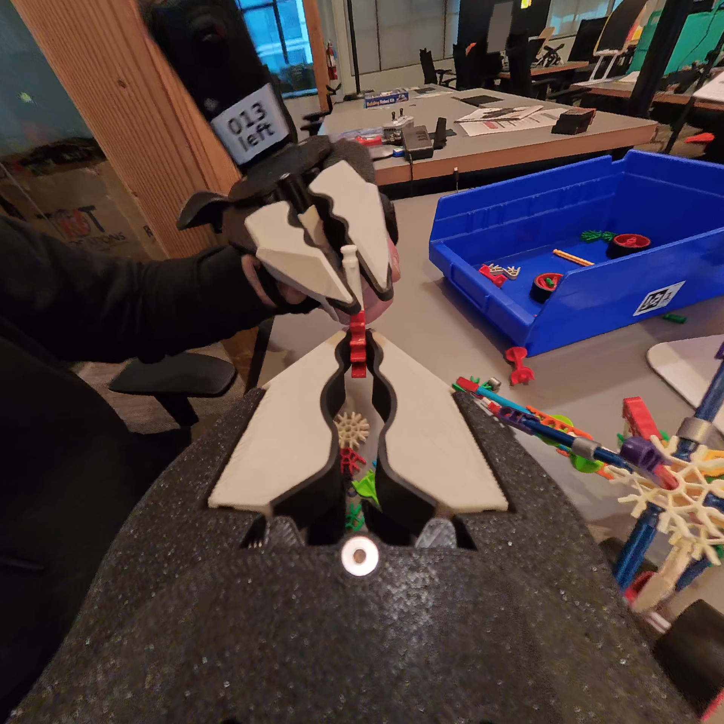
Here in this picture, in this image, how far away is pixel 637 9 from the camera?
198.6 centimetres

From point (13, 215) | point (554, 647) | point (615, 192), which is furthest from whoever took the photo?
point (13, 215)

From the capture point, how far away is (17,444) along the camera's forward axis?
21.3 cm

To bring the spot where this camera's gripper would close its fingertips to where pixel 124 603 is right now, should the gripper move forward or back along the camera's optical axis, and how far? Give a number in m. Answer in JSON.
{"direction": "back", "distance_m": 0.104}

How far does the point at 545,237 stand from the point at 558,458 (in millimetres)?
353

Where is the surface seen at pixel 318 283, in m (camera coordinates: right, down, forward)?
(-0.017, -0.031, 0.121)

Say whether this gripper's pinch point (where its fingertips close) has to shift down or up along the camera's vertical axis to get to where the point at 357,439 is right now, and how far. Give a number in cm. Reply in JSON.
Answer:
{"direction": "down", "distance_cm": 8.4}

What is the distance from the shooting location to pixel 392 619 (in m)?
0.044

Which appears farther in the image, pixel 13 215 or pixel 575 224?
pixel 13 215

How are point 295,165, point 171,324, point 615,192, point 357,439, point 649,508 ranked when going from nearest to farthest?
point 649,508 → point 295,165 → point 357,439 → point 171,324 → point 615,192

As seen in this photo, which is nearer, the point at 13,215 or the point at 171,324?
the point at 171,324

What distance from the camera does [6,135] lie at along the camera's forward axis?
210.0 centimetres

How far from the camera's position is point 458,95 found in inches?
54.75

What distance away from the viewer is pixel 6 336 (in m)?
0.255

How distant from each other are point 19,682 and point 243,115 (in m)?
0.355

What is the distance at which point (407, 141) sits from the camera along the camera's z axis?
678mm

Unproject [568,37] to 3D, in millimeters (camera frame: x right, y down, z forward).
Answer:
(3148, -4948, 4632)

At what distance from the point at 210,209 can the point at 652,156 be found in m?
0.628

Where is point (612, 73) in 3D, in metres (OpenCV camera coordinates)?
(1.878, -2.163, 2.276)

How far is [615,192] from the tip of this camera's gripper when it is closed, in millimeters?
507

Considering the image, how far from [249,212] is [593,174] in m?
0.473

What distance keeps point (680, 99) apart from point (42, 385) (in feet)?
8.878

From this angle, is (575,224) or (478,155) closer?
(575,224)

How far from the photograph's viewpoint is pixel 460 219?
0.396m

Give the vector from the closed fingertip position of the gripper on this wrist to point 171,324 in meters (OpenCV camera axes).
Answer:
(-0.223, -0.029, 0.203)

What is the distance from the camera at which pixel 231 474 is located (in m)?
0.069

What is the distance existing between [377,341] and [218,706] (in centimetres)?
10.1
